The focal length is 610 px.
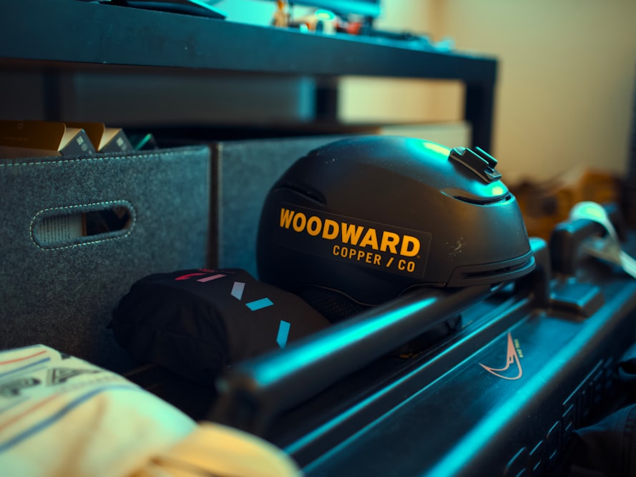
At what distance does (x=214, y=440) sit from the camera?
353 millimetres

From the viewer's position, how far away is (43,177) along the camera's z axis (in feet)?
1.78

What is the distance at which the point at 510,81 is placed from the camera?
213 centimetres

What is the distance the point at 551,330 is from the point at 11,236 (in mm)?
592

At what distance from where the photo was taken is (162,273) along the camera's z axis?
0.62 metres

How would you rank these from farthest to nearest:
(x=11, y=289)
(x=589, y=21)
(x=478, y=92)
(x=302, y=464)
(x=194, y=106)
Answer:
(x=589, y=21)
(x=194, y=106)
(x=478, y=92)
(x=11, y=289)
(x=302, y=464)

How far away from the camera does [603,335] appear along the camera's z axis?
741mm

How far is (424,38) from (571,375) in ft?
2.83

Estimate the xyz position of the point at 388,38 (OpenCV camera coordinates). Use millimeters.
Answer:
(128, -365, 1121)

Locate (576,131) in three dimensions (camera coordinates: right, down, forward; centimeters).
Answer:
(85, -35, 203)

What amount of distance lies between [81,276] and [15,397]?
0.21 metres

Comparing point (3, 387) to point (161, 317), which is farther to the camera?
point (161, 317)

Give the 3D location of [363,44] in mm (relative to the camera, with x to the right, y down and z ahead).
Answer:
(67, -285, 901)

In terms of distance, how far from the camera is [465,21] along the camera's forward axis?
217cm

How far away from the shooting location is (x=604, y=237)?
104cm

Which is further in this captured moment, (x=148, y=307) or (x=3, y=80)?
(x=3, y=80)

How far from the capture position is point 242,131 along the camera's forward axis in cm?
115

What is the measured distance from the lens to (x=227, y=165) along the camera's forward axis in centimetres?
77

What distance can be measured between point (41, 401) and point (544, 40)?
6.64 feet

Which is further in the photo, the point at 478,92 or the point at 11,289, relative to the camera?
the point at 478,92

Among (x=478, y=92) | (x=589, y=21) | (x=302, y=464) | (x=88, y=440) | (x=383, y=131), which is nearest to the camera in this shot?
(x=88, y=440)

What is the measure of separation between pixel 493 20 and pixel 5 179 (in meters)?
1.94

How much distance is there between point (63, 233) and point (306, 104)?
4.60 feet
